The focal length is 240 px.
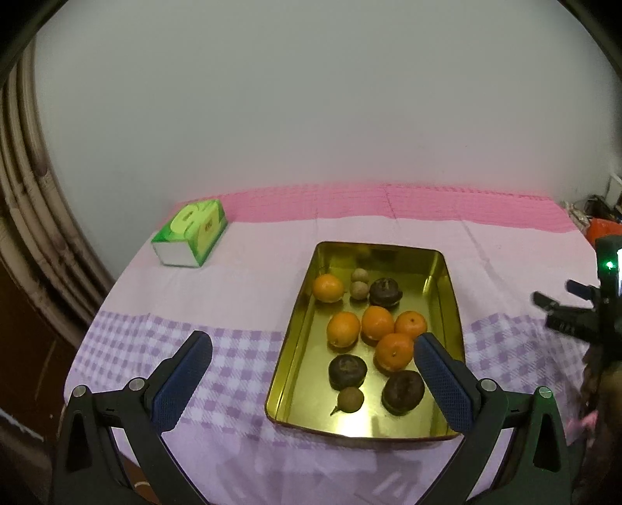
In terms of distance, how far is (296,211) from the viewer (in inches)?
18.98

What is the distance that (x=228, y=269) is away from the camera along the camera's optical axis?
37.1 cm

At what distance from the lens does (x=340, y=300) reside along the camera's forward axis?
30.6cm

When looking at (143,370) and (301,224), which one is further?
(301,224)

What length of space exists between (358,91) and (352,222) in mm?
285

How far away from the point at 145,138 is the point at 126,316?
1.573ft

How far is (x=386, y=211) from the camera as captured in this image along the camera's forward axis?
456 mm

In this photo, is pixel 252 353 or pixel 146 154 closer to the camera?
pixel 252 353

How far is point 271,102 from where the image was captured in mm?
427

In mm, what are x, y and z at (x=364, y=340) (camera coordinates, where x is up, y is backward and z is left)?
(-89, -260, -60)

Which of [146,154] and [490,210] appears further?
[146,154]

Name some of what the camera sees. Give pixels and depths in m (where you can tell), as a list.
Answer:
- green tissue box (191, 231): 0.362 m
- curtain (27, 218)
- gold metal tray (449, 297): 0.247 m

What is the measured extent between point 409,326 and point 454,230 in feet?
0.861

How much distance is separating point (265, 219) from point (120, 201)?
1.924 feet

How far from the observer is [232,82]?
0.392 metres

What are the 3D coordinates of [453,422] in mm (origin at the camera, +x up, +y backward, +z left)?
(-58, -61, -51)

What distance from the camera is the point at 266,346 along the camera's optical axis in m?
0.266

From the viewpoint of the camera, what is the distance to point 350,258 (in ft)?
1.093
